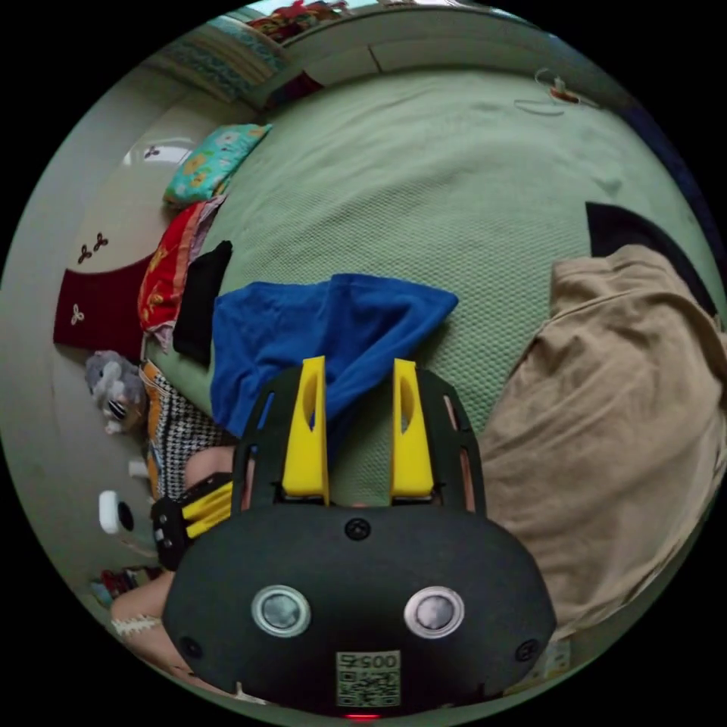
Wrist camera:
what is distance of the surface at (519, 323) to the camera
I need it in centimeters. Number only.
Answer:
22
Please report the distance between the lens and the surface at (407, 209). I need it in centimeters. Number only.
Answer:
29
I'd like the distance from the camera to the surface at (443, 296). I need it in centimeters. Number only.
Answer:
25
Guess how far the surface at (342, 191) is from the lens. I need it in centimeters. Number only.
Answer:
35
